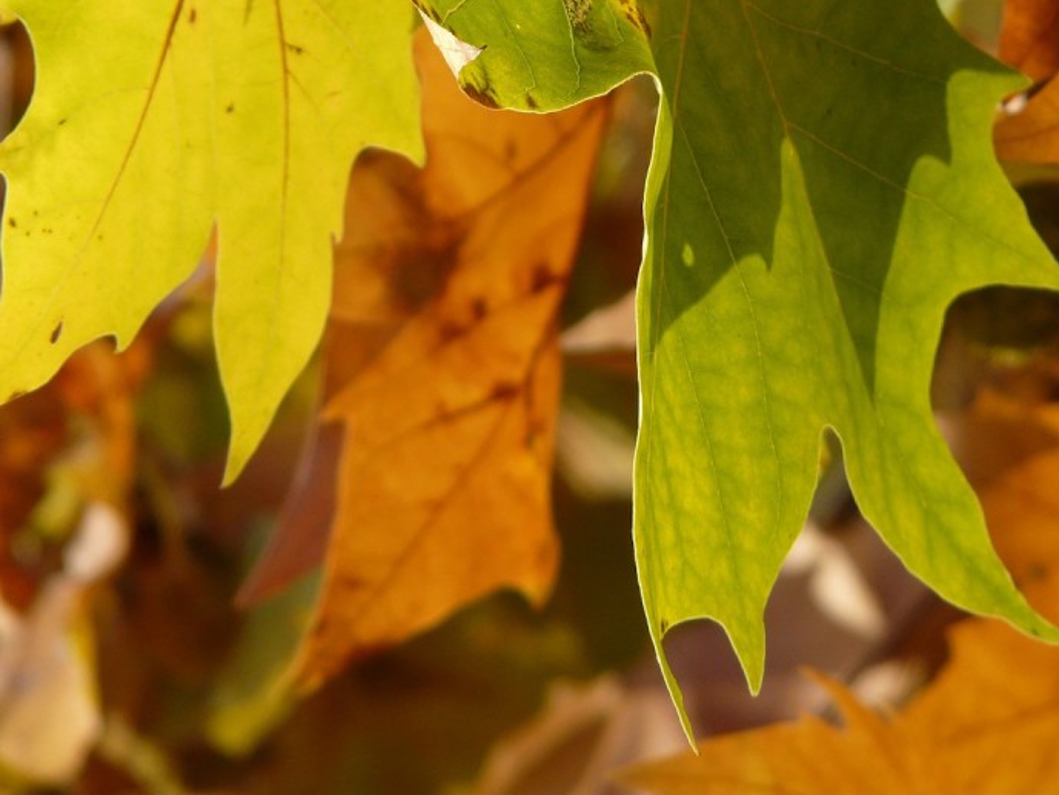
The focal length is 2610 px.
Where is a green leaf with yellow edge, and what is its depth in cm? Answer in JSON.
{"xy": [747, 142], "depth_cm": 36.8}
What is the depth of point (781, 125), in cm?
37.5
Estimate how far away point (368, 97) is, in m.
0.399
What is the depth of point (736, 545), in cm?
35.8
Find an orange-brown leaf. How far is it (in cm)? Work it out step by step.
Position in the image: (444, 369)
Endpoints: (394, 641), (495, 116)
Apparent span = √((495 - 394)² + (641 - 116)²) = 535 px
Physical span ≈ 10.7 cm
Depth = focal length · physical span / apparent span = 2610 · 10.7 / 535 = 52.2 cm
